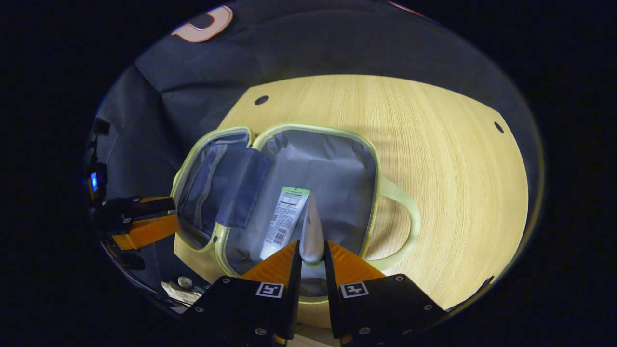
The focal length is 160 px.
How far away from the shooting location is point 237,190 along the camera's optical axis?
0.229 m

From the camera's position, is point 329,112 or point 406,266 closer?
point 406,266

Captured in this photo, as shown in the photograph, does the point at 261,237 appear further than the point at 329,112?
No

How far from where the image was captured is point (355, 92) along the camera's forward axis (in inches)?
14.35

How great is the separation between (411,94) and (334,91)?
0.778 feet

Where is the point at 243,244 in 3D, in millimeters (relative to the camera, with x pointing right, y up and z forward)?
(-119, -136, 240)

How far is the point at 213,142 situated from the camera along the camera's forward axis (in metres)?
0.335

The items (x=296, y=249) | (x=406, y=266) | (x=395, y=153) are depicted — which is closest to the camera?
(x=296, y=249)

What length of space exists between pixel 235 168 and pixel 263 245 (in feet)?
0.508

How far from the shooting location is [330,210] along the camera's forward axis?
0.243 meters

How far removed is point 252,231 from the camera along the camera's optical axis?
0.254m

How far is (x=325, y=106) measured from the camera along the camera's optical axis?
0.364 meters

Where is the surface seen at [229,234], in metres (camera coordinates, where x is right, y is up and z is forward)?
(-0.131, -0.105, 0.216)

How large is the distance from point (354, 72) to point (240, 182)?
1.644 feet

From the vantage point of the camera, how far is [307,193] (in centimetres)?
25.5

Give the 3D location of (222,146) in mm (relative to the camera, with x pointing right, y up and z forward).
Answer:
(-212, 88, 331)

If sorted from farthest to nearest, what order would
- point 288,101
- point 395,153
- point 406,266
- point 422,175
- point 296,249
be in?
point 288,101
point 395,153
point 422,175
point 406,266
point 296,249

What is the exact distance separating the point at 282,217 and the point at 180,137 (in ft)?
2.683

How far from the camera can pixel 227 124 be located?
453 millimetres

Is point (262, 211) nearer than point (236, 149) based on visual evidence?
Yes

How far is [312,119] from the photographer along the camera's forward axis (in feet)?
1.168

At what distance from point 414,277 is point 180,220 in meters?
0.516

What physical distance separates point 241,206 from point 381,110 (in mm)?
381
